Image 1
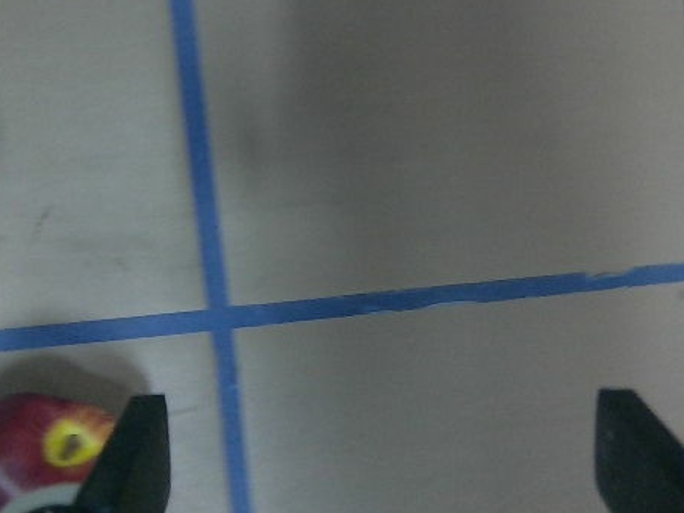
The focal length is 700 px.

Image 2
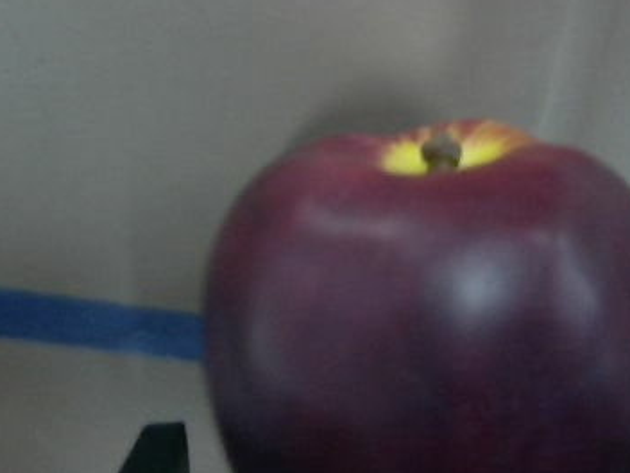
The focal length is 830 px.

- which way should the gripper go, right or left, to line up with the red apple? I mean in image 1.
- left
